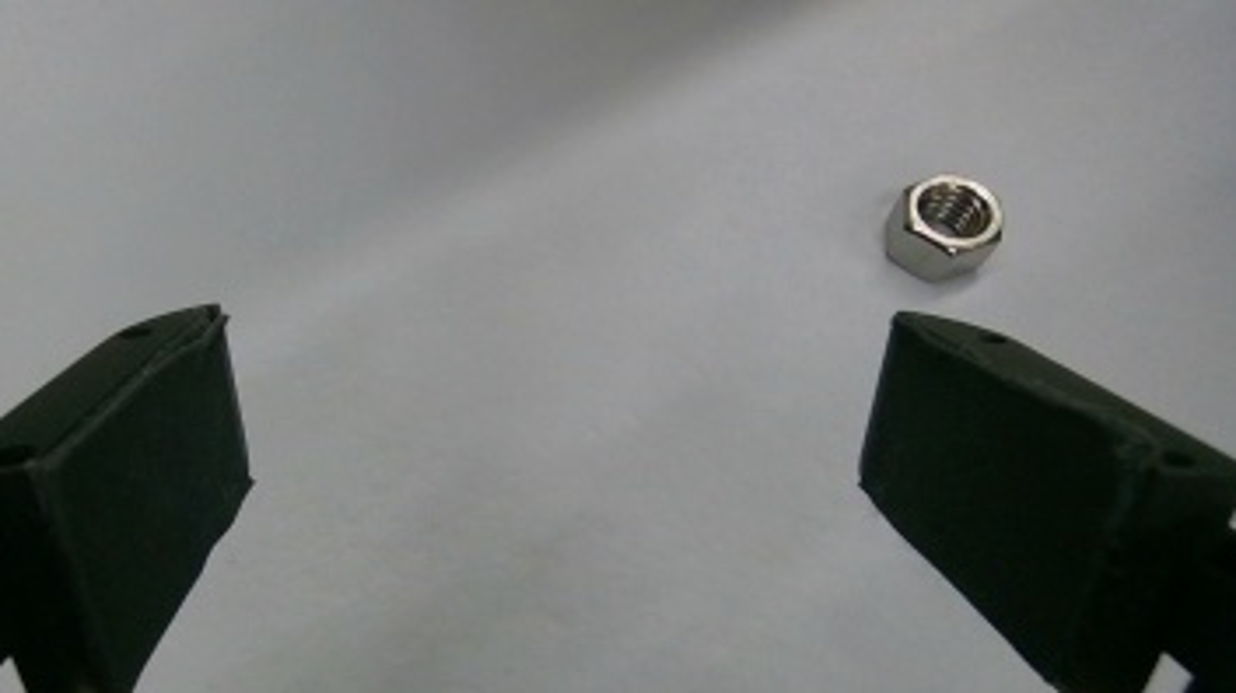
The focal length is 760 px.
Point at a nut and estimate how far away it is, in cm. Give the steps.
Location: (947, 218)
Edge pixels: (896, 204), (990, 251)
Span in pixels = √((990 − 896)² + (251 − 204)²) = 105 px
Actual span ≈ 2.3 cm
Depth = focal length × actual span ÷ span in pixels = 760 × 2.3 ÷ 105 = 16.6 cm
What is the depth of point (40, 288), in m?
0.197
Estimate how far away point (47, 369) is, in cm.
18.7
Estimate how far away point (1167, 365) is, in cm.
16.4
